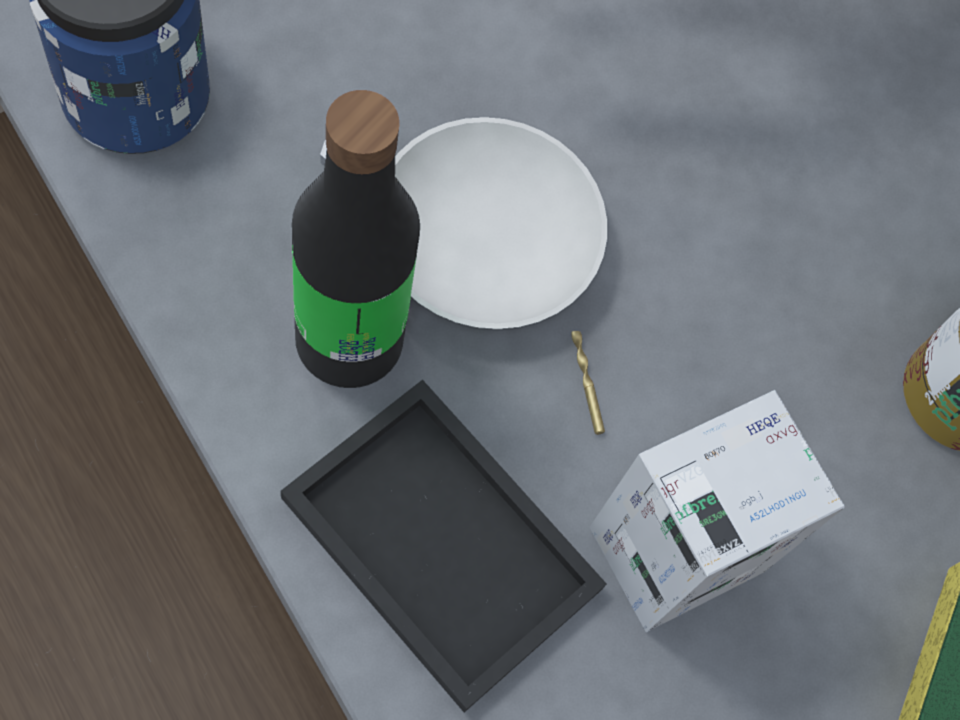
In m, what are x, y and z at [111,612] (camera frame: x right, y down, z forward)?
(-0.383, 0.263, 1.508)

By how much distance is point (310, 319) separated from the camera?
725mm

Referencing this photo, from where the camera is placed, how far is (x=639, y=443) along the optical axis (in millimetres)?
800

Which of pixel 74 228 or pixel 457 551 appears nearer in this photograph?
pixel 457 551

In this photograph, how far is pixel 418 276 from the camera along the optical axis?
810mm

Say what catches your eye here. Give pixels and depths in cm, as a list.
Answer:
- tray [442, 543]: 76.4 cm
- bottle [354, 248]: 64.9 cm

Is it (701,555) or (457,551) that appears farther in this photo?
(457,551)

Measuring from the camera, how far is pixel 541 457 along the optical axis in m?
0.79

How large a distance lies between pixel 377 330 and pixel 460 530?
0.395 feet

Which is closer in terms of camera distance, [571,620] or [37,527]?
[571,620]

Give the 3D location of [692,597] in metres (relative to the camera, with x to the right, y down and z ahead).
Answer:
(0.103, 0.115, 0.703)

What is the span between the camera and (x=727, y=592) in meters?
0.77

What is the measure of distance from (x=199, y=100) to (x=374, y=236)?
8.95 inches

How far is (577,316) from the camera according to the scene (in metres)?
0.82

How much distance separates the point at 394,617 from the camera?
28.97 inches

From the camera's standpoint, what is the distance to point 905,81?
0.91 metres

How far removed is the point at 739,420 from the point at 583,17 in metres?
0.34

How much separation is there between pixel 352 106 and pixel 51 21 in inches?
8.88
